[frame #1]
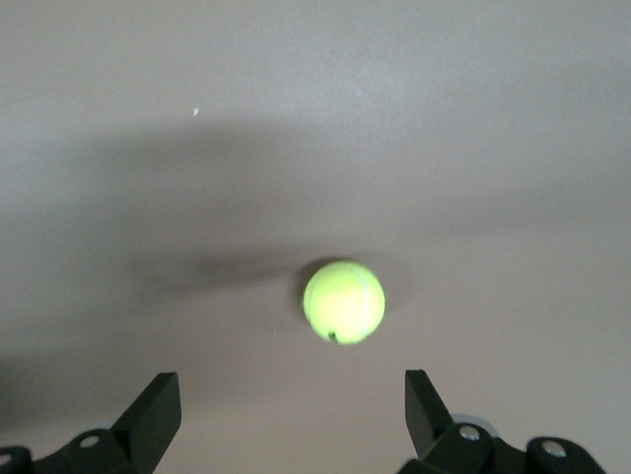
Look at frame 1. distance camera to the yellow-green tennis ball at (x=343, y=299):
11.9 inches
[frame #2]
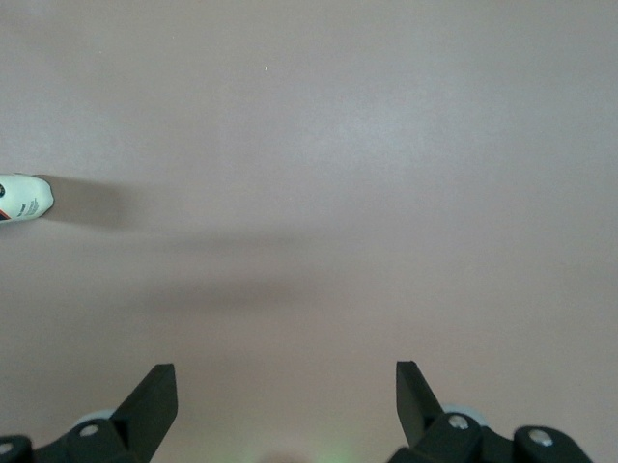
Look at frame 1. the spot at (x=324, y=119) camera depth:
12.3 inches
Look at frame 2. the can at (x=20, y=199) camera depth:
21.0 inches
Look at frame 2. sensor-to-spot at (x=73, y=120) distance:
23.6 inches
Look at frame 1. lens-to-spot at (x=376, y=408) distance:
15.7 inches
